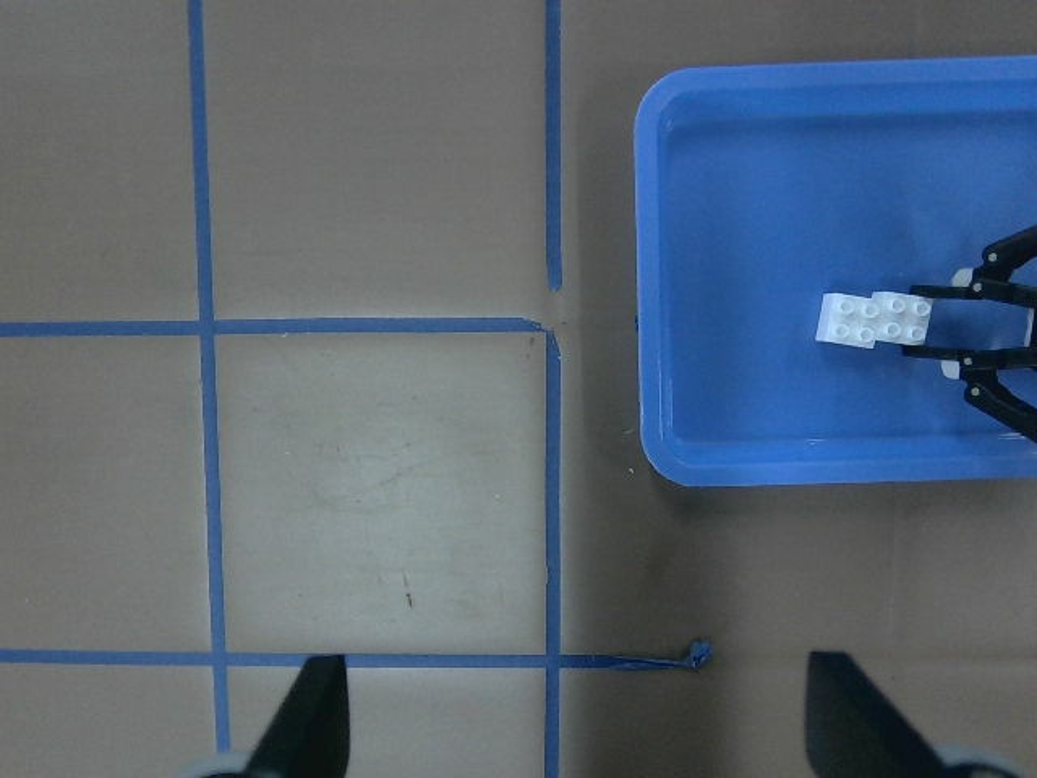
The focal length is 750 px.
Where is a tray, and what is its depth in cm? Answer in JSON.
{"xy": [681, 470], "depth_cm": 48.9}
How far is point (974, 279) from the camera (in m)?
0.461
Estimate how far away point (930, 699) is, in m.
0.531
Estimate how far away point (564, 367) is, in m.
0.518
